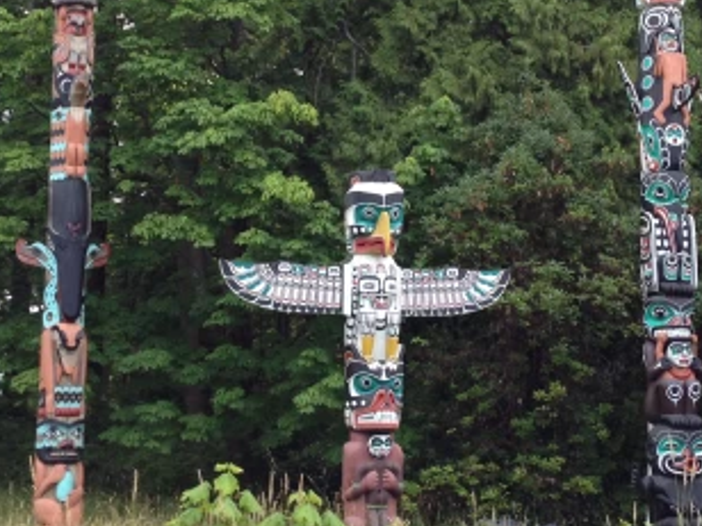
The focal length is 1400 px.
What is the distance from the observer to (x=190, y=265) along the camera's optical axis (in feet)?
51.1

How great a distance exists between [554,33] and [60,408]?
742cm

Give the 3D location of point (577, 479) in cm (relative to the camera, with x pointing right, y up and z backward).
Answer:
(203, -192, -1271)

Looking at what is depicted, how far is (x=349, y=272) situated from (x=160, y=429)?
15.6ft

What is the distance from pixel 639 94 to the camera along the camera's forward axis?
38.4ft

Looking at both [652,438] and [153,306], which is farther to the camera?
[153,306]

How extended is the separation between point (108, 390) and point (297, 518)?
1137cm

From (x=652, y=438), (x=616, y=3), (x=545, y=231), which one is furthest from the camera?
(x=616, y=3)

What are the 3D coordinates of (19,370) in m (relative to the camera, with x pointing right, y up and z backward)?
(-3.55, -1.14, -15.08)

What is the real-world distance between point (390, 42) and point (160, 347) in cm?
432

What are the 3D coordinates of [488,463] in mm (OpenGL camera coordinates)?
(1262, -1825, -13010)

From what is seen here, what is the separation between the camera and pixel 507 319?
12913mm

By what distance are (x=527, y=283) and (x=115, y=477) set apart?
6.45m

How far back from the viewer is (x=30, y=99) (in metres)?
14.8

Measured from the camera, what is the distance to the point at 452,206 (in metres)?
13.2

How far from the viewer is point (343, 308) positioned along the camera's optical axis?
10711 mm

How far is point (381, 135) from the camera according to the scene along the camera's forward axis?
47.9 feet

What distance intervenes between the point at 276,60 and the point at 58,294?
5813 mm

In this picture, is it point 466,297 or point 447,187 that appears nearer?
point 466,297

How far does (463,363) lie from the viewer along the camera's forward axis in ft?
43.6

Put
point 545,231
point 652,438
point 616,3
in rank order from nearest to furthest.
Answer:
point 652,438 < point 545,231 < point 616,3

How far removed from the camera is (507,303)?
12711mm

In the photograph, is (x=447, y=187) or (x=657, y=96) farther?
(x=447, y=187)
